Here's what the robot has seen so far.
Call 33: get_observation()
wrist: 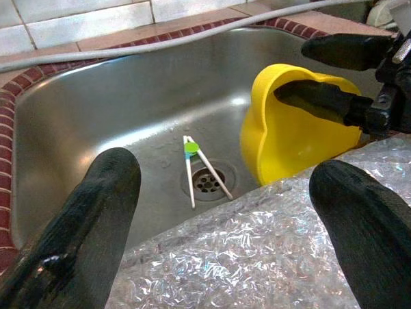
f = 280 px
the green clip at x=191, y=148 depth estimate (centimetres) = 44
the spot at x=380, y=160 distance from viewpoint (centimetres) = 16
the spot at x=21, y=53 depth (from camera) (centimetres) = 39
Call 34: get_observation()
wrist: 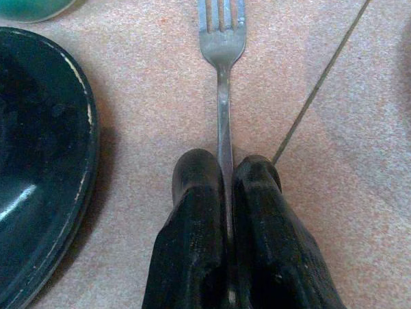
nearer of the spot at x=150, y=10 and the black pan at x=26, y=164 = black pan at x=26, y=164
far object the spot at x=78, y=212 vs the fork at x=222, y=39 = fork at x=222, y=39
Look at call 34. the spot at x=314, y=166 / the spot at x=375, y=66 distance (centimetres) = 5
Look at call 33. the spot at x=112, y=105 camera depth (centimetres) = 41
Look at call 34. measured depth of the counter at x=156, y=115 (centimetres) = 12
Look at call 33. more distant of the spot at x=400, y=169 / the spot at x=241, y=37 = spot at x=241, y=37
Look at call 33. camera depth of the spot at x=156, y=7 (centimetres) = 45
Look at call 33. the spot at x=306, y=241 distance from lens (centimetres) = 12
